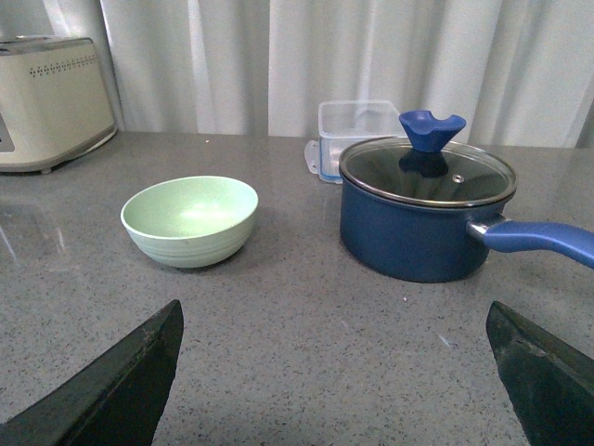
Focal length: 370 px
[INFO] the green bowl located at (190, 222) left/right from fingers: 13.2 cm to the left.
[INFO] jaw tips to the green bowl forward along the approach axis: 29.4 cm.
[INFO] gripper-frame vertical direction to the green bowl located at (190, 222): Down.
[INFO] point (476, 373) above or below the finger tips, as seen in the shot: Below.
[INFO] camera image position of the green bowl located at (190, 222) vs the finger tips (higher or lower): Higher.
